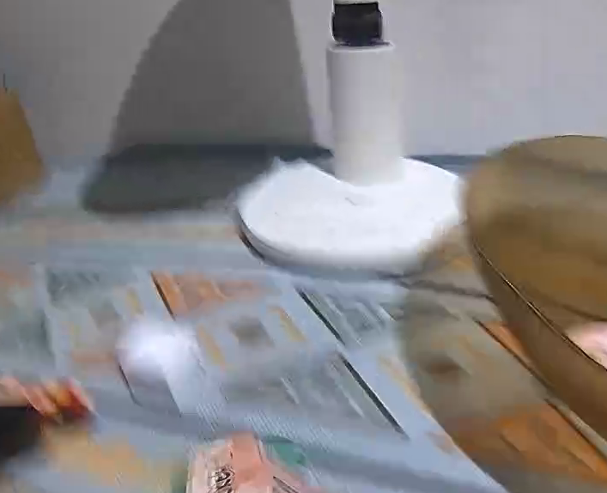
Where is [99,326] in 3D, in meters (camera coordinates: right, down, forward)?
(-0.119, 0.042, 0.293)

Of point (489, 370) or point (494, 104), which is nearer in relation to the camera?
point (489, 370)

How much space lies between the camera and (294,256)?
31.3cm

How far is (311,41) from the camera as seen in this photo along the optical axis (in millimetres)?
420

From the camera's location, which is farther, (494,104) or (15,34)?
(15,34)

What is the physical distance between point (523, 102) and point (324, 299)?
0.231 meters

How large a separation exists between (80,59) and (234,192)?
0.249 m

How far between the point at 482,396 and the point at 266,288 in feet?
0.455

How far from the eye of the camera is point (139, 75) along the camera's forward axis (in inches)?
19.37

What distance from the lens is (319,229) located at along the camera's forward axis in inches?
12.78

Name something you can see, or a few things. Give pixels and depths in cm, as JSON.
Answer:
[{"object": "amber bowl", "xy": [551, 226], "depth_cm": 28.9}]

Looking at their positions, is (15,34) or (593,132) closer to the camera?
(593,132)

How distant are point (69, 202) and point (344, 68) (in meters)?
0.295

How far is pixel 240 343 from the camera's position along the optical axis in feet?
0.861

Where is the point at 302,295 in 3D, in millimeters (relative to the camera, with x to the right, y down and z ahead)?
(0, 27, 295)

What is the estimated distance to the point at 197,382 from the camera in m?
0.241

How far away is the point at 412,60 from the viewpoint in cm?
39.6

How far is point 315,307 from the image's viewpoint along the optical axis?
28.3 centimetres
